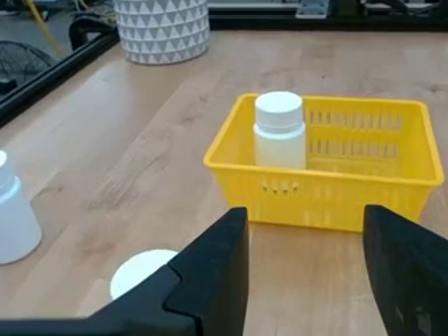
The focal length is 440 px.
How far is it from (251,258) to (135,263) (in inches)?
4.25

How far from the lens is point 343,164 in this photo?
0.37m

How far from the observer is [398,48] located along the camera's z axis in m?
0.61

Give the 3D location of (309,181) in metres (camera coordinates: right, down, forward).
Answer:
(0.055, 0.009, 0.276)

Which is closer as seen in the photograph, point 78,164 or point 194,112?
point 78,164

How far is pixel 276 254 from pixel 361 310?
6.8cm

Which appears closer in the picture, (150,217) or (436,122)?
(150,217)

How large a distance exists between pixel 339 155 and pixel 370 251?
280 millimetres

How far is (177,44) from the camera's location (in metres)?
0.60

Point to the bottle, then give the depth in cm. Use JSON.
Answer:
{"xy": [280, 131], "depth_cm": 30.1}

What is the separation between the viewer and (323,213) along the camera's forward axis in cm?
29.5

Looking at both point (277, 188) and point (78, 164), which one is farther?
point (78, 164)

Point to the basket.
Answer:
(329, 164)

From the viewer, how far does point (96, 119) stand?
490 millimetres

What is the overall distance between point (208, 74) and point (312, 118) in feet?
0.80

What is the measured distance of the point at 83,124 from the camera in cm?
48.3

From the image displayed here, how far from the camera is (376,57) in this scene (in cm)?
58.3

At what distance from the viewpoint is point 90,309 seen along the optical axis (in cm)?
27.4

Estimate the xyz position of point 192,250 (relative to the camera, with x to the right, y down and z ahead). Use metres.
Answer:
(-0.006, 0.015, 0.083)
